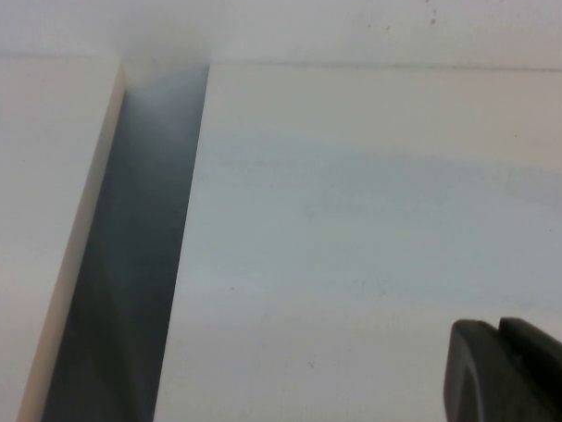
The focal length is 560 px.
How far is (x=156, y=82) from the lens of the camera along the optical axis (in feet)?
1.996

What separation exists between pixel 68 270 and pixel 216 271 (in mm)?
99

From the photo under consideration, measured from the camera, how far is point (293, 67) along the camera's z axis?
23.41 inches

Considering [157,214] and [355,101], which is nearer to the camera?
[355,101]

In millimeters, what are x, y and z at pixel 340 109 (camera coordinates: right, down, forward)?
(56, -95, 528)

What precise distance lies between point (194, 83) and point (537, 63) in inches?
14.30

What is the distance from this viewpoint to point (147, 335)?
2.702ft

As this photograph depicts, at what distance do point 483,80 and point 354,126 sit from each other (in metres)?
0.180

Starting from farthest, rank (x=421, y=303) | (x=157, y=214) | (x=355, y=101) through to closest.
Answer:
(x=157, y=214) > (x=355, y=101) > (x=421, y=303)

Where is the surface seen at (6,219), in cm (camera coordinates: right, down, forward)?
(-19.0, 0.6, 38.9)

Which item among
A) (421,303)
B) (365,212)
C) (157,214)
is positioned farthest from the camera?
(157,214)

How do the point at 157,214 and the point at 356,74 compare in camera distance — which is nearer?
the point at 356,74

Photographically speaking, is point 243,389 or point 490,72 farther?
point 490,72

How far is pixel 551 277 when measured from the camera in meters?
0.366

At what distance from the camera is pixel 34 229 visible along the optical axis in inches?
15.08

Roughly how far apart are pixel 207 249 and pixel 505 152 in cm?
27.9

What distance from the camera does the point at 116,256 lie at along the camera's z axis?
0.759m

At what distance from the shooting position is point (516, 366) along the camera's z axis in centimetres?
9.0

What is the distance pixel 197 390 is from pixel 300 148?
244 millimetres

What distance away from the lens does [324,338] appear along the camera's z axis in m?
0.316

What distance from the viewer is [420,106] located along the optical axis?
0.543 metres

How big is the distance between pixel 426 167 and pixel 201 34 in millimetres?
273

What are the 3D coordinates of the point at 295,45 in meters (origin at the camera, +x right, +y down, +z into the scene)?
(0.015, -0.171, 0.584)
